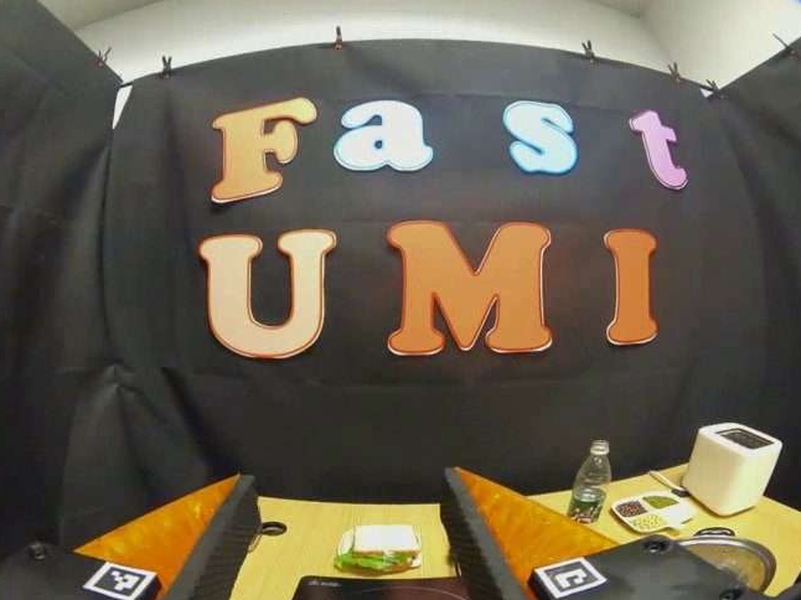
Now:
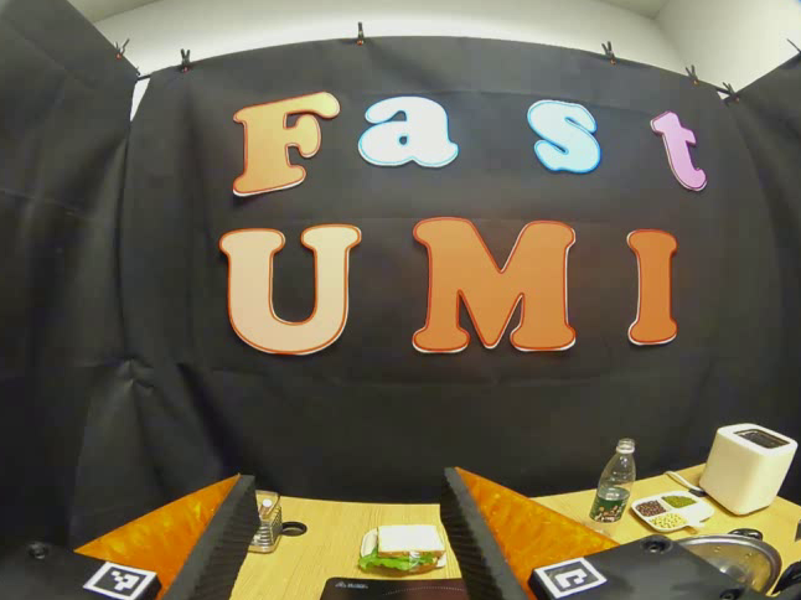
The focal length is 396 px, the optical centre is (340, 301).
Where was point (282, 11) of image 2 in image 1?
[262, 17]
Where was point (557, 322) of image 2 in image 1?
[532, 324]
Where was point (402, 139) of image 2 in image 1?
[377, 143]
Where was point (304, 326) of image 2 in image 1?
[282, 330]
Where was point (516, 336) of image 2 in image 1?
[491, 338]
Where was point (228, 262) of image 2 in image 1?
[208, 268]
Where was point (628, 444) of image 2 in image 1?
[601, 445]
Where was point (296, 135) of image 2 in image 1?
[274, 141]
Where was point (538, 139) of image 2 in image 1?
[514, 140]
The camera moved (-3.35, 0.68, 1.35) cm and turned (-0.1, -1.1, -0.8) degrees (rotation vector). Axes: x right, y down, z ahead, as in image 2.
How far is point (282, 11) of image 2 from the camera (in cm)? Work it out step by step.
Match in image 1: (262, 17)
Lens distortion: too large to triangulate
Depth by eye ≈ 98.7 cm
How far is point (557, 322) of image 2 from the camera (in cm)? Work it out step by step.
Match in image 1: (532, 324)
Lens distortion: too large to triangulate
Depth by eye ≈ 72.8 cm
